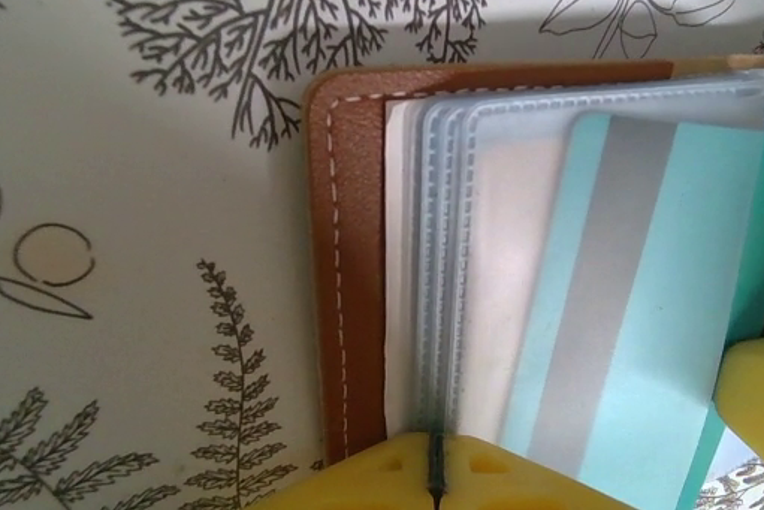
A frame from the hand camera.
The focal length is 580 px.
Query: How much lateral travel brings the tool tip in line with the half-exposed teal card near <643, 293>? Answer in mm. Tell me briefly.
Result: Just about 34 mm right.
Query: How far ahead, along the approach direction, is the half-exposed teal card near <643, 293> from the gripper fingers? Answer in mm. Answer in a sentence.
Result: I'd say 13 mm.
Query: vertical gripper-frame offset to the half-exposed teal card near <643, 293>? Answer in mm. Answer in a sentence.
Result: I'd say 24 mm up.
